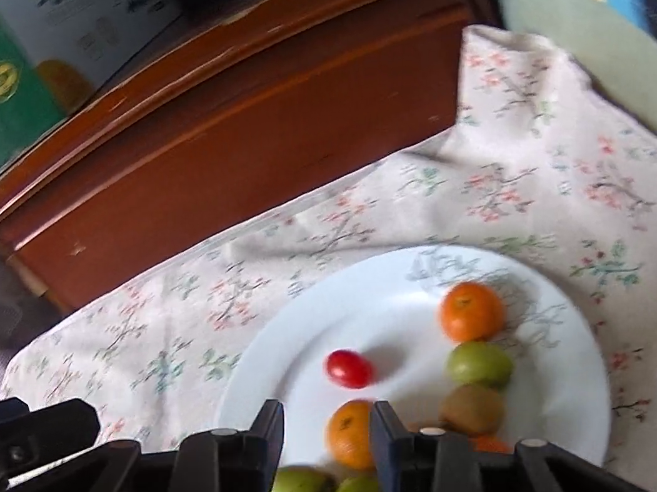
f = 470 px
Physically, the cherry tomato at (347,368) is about 2.8 centimeters in length.
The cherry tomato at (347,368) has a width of 2.0 centimeters.
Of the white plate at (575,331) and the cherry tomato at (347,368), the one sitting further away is the cherry tomato.
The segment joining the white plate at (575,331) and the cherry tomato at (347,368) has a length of 11.8 centimeters.
